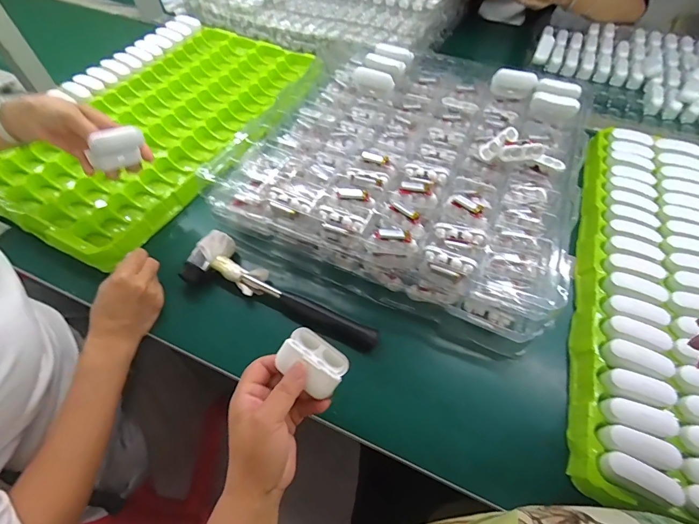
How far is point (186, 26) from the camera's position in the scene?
0.791 m

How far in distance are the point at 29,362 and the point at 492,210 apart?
21.93 inches

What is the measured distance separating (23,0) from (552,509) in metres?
1.287

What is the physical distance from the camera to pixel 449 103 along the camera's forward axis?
2.061 ft

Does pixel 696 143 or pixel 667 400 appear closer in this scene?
pixel 667 400

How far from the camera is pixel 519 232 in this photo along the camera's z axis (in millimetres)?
488

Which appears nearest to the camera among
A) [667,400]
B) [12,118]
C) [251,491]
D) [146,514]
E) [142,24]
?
[251,491]

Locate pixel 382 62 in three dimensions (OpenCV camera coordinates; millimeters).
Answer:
(55, -331, 620)

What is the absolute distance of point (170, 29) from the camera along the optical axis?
2.580 ft

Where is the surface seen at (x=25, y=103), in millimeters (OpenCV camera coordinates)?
(-389, -190, 450)

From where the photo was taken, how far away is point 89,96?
67.7 centimetres

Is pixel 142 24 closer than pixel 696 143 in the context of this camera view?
No

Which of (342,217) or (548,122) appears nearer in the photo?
(342,217)

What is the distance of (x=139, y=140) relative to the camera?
49.3cm

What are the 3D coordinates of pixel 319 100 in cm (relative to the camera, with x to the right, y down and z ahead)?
(-5.2, -27.7, 64.4)

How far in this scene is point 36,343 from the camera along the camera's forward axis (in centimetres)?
40.1

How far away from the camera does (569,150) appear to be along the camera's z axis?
0.527 m

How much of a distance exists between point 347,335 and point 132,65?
679 millimetres

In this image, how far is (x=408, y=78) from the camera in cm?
66.7

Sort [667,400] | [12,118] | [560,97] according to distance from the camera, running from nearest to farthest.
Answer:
1. [667,400]
2. [12,118]
3. [560,97]

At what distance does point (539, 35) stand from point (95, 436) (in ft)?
3.418

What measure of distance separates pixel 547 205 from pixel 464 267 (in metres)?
0.169

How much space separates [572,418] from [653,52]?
70.9 cm
